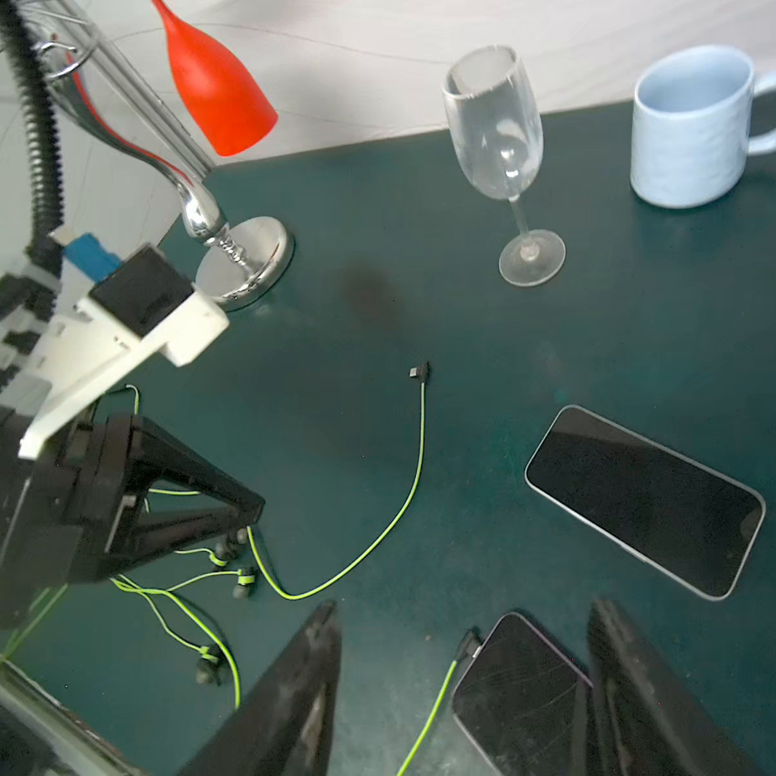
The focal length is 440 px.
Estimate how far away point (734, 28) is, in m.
0.47
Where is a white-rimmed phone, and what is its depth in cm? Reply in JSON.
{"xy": [679, 513], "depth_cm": 29.0}
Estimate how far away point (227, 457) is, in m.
0.46
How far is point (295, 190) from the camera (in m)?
0.69
